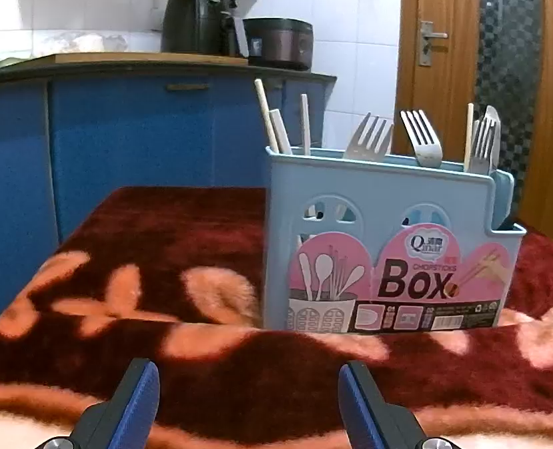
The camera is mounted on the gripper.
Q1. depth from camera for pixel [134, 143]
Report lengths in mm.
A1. 800 millimetres.

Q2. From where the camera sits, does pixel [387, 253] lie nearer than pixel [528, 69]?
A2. Yes.

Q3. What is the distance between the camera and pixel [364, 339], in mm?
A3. 253 millimetres.

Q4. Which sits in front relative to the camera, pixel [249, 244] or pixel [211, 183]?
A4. Pixel [249, 244].

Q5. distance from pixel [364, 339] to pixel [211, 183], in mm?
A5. 877 millimetres.

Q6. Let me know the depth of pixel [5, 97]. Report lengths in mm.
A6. 519 millimetres.

